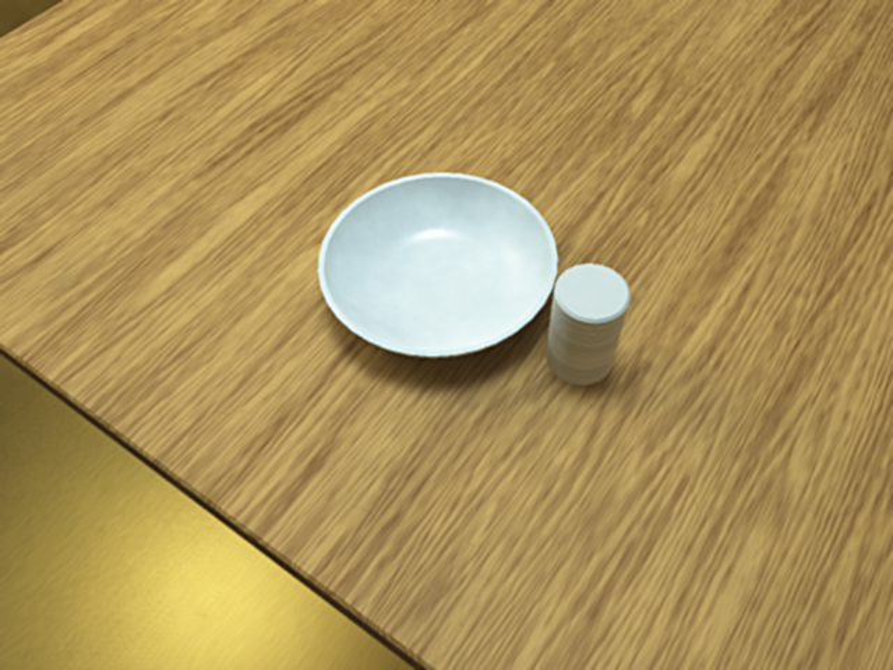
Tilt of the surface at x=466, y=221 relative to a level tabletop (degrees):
35
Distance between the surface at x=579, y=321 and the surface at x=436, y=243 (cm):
13.5
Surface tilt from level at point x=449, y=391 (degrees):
0
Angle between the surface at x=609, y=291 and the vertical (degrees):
90
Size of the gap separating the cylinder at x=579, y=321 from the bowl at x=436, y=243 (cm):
0.7
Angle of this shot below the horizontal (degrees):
55
